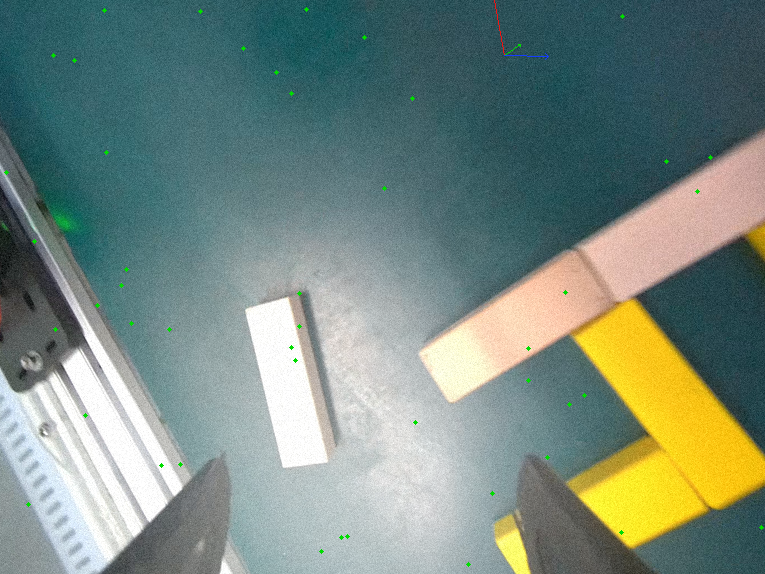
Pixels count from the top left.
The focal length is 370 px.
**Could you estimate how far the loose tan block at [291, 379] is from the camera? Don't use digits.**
Twenty-two centimetres.

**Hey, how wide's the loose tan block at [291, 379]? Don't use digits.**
Three centimetres.

